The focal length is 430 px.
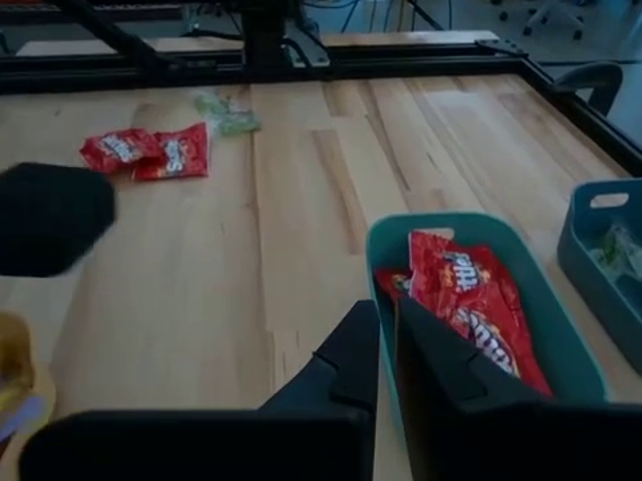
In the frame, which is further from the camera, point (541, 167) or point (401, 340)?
point (541, 167)

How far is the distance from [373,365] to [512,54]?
2.247ft

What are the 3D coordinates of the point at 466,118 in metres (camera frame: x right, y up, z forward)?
(0.176, 0.148, 0.521)

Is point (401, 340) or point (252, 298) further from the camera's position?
point (252, 298)

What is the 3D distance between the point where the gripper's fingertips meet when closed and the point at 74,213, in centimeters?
13.3

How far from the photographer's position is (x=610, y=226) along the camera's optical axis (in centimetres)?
34.6

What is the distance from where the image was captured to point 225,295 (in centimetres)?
32.0

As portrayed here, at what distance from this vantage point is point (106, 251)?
13.89 inches

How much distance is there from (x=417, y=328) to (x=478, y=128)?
47.7cm

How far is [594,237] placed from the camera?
348 millimetres

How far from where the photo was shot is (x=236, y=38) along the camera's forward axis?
63.8 cm

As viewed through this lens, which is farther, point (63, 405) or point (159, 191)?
point (159, 191)

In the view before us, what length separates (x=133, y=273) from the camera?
336 mm

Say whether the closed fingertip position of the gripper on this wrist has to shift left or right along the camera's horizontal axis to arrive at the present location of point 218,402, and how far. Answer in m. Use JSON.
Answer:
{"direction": "left", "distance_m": 0.075}

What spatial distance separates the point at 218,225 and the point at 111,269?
0.296ft

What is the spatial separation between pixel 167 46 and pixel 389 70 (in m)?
0.322

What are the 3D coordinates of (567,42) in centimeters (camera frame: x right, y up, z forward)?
(176.1, 141.7, 302.7)

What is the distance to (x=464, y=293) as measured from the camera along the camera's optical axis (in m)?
0.257

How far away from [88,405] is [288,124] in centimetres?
35.2

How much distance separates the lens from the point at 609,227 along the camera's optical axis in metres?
0.346

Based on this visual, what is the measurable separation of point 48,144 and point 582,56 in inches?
130.28

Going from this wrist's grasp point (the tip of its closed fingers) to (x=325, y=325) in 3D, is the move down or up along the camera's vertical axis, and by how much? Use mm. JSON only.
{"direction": "down", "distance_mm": 40}

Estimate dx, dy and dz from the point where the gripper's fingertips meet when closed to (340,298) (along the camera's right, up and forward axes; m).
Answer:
(0.001, -0.024, 0.210)

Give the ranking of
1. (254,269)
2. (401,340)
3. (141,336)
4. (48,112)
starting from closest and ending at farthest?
(401,340)
(141,336)
(254,269)
(48,112)

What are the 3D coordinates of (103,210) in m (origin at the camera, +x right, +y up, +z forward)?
(-0.096, 0.013, 0.195)

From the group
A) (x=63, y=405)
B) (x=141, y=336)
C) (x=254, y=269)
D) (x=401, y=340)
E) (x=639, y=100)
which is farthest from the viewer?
(x=639, y=100)

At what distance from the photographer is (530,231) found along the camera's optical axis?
0.376 metres
